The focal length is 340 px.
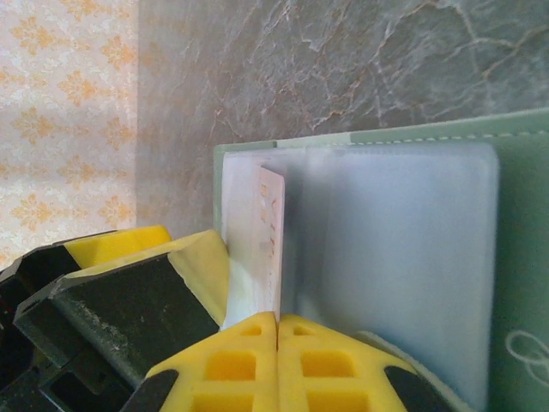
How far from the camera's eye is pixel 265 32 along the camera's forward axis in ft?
0.469

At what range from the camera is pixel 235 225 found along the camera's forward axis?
0.153 meters

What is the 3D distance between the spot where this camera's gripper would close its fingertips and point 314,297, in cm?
1.6

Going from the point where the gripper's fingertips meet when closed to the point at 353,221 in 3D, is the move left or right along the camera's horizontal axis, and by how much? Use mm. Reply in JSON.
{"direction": "right", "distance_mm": 19}

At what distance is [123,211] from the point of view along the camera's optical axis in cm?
61.0

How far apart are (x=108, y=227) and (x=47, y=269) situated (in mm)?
440

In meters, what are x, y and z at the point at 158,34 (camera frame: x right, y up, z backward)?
(-0.141, 0.199, -0.392)

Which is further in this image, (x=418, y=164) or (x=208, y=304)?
(x=208, y=304)

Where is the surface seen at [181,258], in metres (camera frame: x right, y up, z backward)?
(-0.035, -0.020, -0.122)

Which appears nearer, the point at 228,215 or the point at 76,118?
the point at 228,215

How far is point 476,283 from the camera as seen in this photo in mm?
59

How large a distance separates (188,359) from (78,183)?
605 mm

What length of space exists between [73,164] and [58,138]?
47 mm

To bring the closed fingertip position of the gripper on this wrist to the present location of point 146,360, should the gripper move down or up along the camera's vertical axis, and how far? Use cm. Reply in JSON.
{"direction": "down", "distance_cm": 1.7}

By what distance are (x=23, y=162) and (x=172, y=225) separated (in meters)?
0.392

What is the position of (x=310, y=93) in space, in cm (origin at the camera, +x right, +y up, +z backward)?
(1.1, 3.7, -11.3)

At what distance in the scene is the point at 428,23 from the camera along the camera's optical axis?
0.073 metres

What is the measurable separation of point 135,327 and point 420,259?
92 millimetres

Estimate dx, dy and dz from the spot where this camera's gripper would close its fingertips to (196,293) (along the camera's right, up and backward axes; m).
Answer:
(-0.031, 0.002, -0.030)

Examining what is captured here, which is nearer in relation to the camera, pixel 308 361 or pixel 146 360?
pixel 308 361

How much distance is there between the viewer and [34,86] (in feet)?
1.760

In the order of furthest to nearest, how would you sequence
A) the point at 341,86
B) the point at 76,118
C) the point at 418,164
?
the point at 76,118 → the point at 341,86 → the point at 418,164

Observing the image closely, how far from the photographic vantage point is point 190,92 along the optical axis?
258 mm

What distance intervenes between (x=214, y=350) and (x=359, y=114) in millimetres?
70

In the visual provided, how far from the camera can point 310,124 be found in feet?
0.371

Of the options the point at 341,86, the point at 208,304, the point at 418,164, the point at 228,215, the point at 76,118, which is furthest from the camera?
the point at 76,118

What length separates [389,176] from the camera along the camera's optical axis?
77 millimetres
